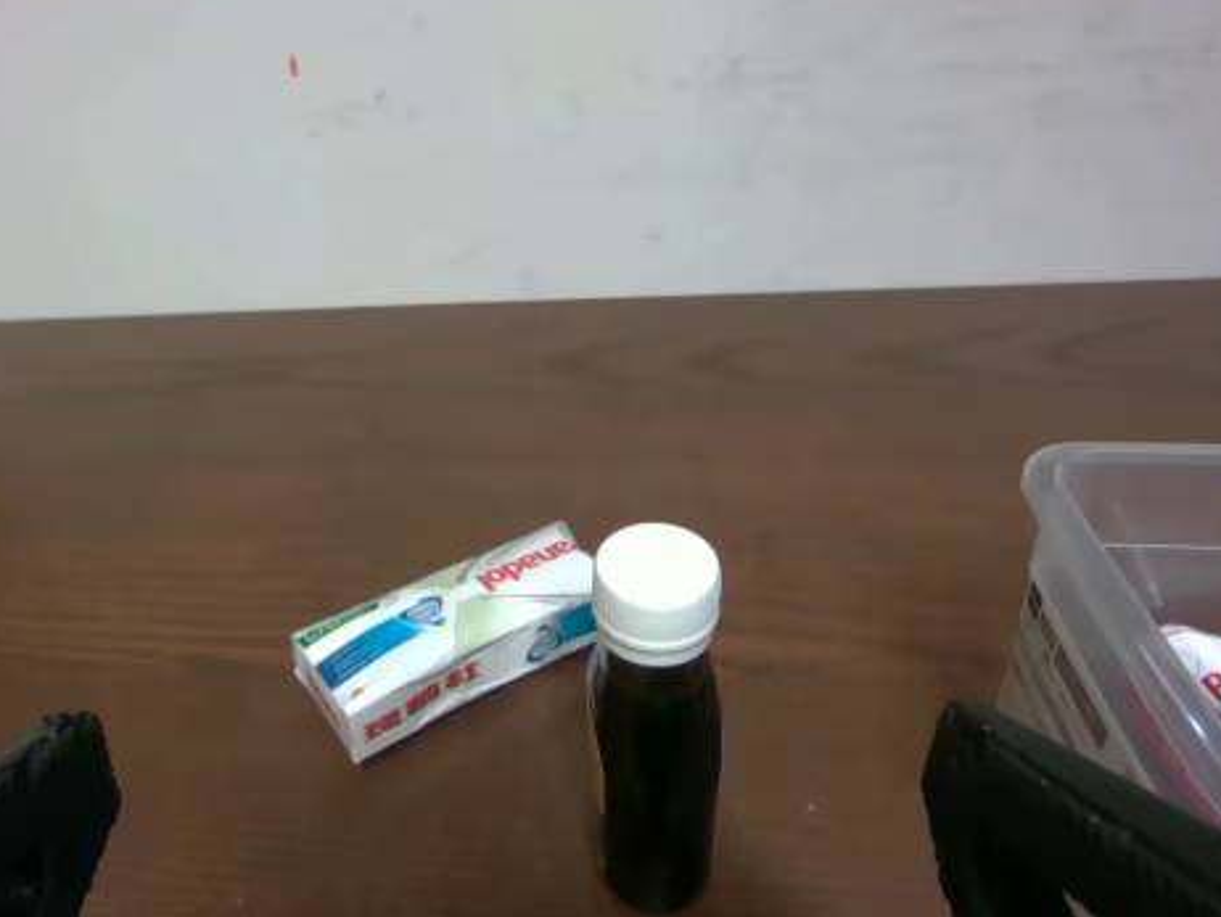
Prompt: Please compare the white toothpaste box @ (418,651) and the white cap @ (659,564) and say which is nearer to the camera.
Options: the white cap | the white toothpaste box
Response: the white cap

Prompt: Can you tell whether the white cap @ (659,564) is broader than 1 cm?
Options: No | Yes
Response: Yes

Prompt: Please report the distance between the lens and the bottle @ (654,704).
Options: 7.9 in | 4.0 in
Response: 7.9 in

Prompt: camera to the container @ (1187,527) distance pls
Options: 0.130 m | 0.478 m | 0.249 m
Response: 0.249 m

